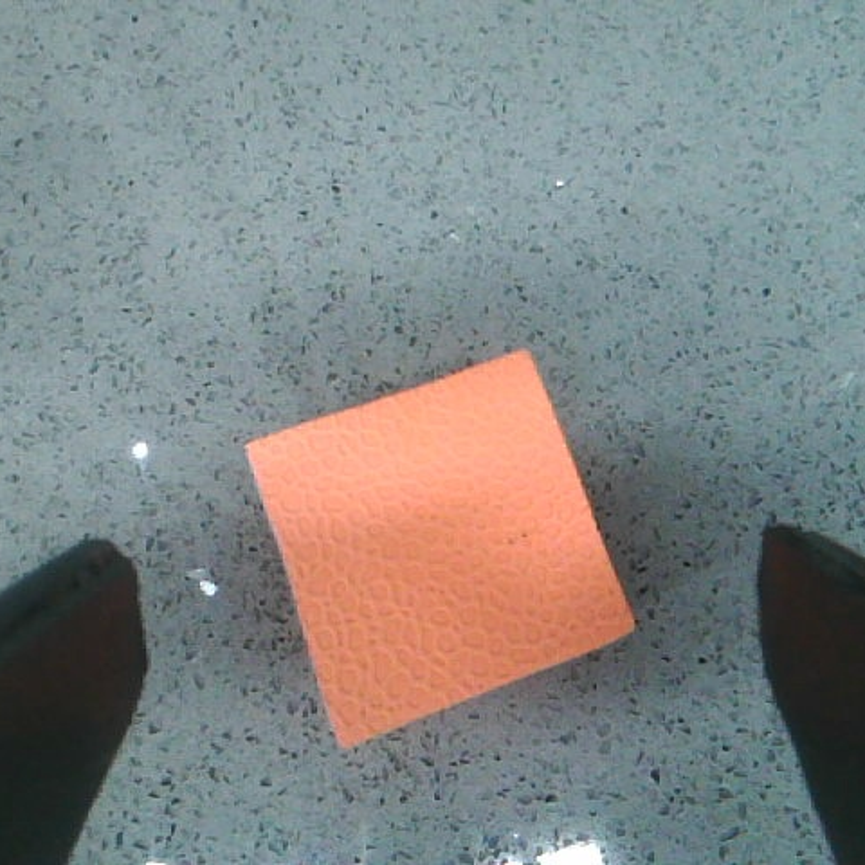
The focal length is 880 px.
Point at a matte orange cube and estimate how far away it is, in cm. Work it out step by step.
Location: (451, 572)
Opposite edges: (385, 397), (489, 689)
Size in the image = √((489 - 385)² + (689 - 397)²) = 310 px
Physical size ≈ 5.8 cm
Depth = focal length · physical size / size in the image = 880 · 5.8 / 310 = 16.5 cm
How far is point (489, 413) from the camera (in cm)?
17.3
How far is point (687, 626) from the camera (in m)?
0.223
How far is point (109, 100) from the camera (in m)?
0.258
